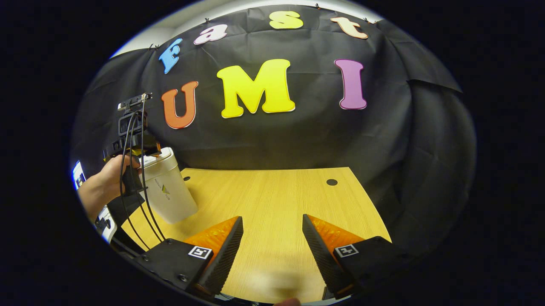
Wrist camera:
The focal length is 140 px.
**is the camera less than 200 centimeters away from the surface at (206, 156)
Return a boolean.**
True

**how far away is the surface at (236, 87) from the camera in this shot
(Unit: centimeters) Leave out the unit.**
55.8

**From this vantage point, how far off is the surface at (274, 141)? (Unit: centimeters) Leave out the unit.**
67.6

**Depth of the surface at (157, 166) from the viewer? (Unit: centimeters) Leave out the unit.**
32.3

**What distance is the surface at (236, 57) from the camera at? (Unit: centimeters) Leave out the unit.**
49.0

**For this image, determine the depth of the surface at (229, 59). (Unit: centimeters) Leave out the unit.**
49.4

